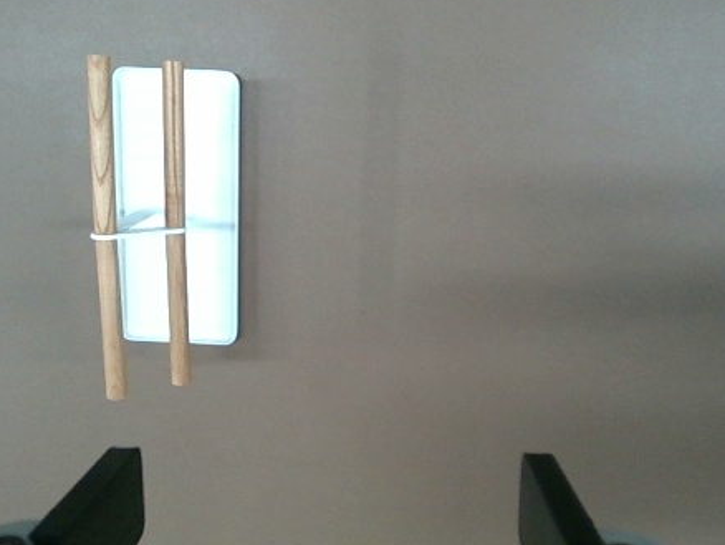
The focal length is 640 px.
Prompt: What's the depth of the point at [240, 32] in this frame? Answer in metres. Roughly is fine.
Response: It's roughly 0.53 m from the lens.

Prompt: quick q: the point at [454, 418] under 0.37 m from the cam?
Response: nope

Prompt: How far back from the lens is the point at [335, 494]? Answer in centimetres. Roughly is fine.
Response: It's roughly 62 cm from the lens.

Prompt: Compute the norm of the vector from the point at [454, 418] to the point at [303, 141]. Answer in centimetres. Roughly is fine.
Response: That's roughly 29 cm.

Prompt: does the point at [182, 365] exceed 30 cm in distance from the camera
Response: yep

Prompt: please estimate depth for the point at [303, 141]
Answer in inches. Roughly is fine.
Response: Its depth is about 22 in.

